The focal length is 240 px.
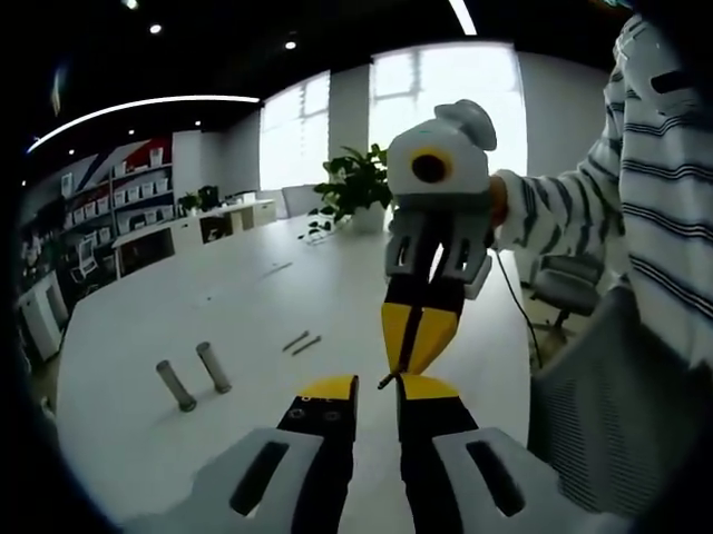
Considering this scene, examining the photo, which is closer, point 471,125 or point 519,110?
point 471,125

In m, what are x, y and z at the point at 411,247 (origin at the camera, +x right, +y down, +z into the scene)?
(0.028, -0.018, 0.172)

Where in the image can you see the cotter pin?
[387, 382]

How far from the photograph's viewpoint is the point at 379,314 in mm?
391

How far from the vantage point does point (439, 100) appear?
6.540 ft

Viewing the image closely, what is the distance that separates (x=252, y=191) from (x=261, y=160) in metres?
0.72

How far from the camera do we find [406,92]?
2119 mm

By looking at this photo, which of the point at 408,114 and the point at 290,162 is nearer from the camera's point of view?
the point at 408,114

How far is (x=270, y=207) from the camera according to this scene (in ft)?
9.82

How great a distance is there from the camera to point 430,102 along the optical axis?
2.05m

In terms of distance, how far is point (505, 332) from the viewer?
0.33m

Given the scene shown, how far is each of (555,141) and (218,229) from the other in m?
4.76

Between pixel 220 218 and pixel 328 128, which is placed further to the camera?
pixel 220 218

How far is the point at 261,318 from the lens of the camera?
1.209 ft

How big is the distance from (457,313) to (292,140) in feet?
12.86

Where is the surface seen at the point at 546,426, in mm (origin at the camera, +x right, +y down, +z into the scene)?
(186, 166, 161)

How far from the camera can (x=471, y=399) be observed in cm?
21.8

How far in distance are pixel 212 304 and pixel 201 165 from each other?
17.442 ft
